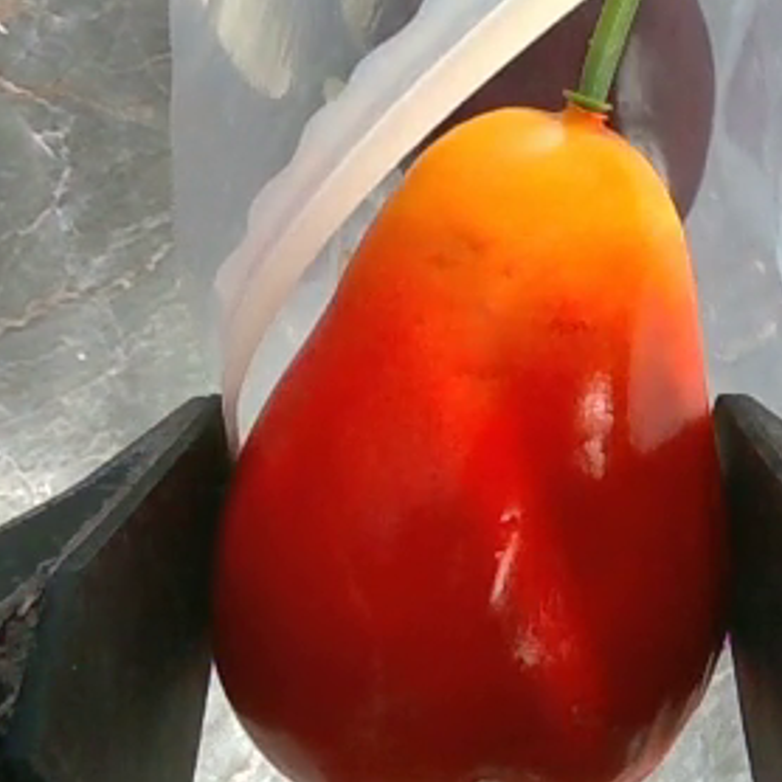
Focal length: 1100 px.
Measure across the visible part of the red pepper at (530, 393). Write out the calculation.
True span ≈ 4.8 cm
Edges: (274, 393), (707, 393)
Apparent span = 707 - 274 = 433 px
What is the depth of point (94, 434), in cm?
24.3
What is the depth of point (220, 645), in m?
0.120
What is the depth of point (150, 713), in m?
0.106
